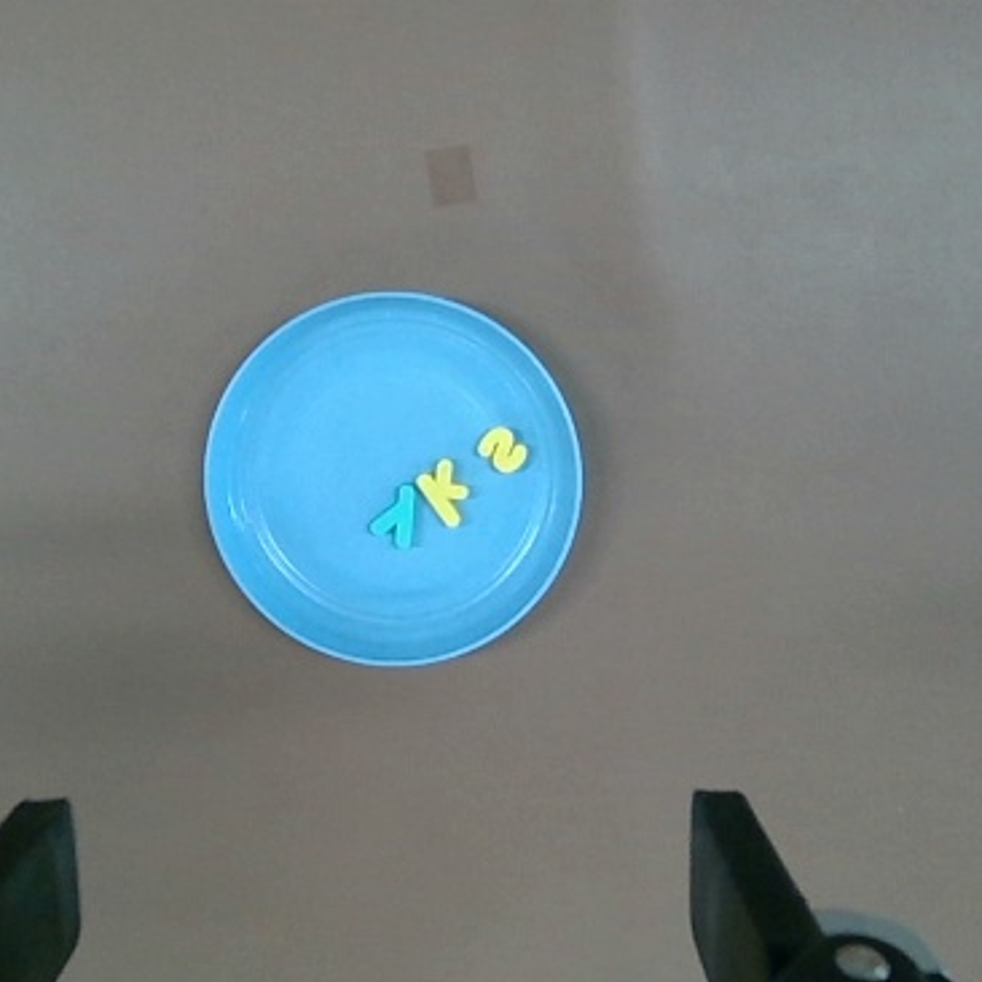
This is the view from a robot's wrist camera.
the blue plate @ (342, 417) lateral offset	Left: 5.0 cm
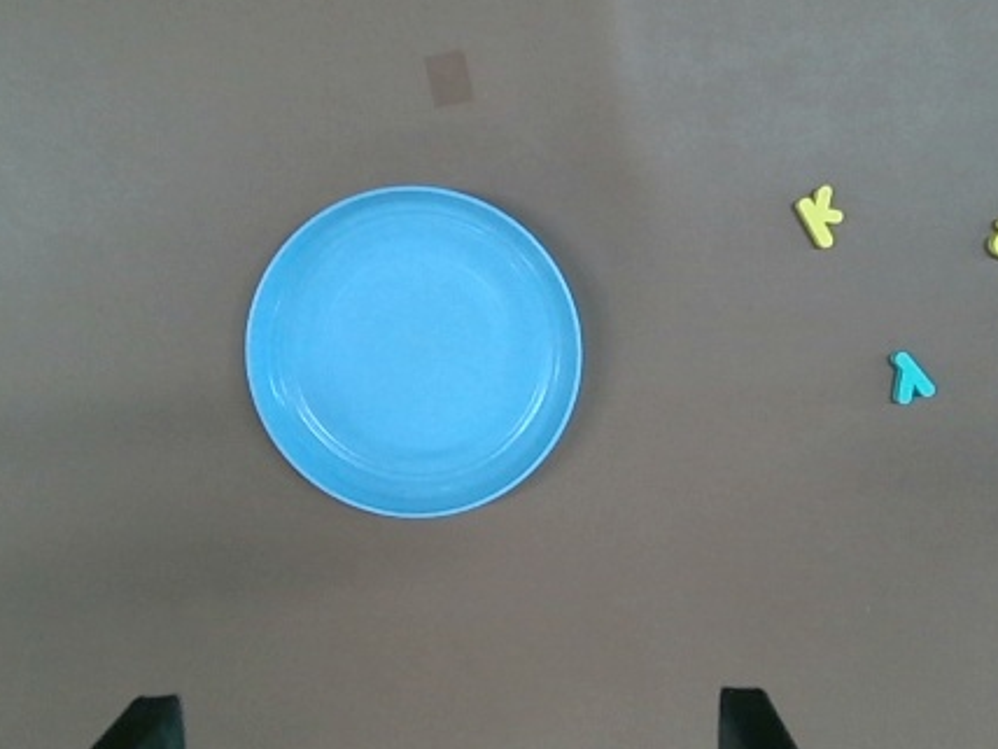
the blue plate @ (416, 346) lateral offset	Left: 4.9 cm
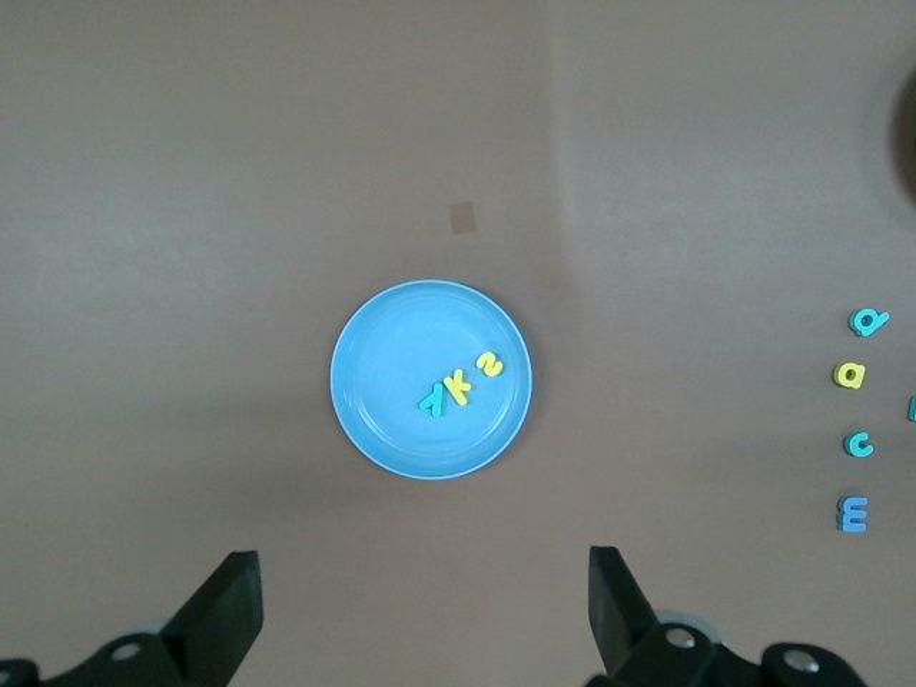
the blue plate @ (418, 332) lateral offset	Left: 3.4 cm
